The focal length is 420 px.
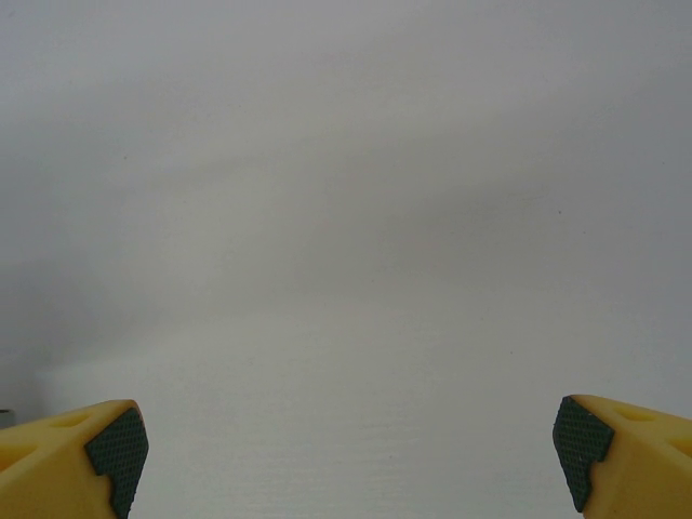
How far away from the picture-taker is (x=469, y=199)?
241 mm

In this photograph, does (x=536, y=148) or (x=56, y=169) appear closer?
(x=536, y=148)

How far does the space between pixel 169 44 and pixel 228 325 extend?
0.244m

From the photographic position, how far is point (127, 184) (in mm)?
311

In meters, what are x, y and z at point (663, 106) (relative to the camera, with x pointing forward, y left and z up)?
(0.227, -0.171, 0.083)

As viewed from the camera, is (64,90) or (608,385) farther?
(64,90)

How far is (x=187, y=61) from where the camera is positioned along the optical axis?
33.1 cm

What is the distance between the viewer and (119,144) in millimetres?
325

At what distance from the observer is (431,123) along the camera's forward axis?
0.855ft

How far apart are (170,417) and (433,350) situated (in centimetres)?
16.0

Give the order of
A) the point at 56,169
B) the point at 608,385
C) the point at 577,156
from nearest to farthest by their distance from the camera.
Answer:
the point at 608,385
the point at 577,156
the point at 56,169

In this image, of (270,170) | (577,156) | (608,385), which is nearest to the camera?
(608,385)

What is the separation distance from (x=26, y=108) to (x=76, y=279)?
0.184 meters

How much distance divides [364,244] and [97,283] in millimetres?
192

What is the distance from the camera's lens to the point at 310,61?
0.982 feet

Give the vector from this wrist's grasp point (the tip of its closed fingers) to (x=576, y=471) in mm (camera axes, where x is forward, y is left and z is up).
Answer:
(-6, -47, -9)

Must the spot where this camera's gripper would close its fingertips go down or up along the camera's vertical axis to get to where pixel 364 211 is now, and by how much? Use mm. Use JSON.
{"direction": "up", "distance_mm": 64}

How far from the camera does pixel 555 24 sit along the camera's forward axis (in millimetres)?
258

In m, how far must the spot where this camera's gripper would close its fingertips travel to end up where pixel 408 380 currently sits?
0.135

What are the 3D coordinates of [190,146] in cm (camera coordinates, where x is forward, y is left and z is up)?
(30.5, 11.4, 8.2)

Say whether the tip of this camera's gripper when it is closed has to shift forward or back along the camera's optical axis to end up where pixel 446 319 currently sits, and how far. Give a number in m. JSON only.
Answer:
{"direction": "forward", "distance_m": 0.132}

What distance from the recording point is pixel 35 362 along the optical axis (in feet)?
0.944

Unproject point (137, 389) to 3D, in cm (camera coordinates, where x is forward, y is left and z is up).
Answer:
(26.1, 13.1, -8.2)

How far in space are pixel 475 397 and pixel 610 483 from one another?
139mm

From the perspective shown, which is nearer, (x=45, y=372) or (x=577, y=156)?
(x=577, y=156)

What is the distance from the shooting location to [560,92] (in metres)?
0.245

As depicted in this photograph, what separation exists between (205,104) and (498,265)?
238 millimetres
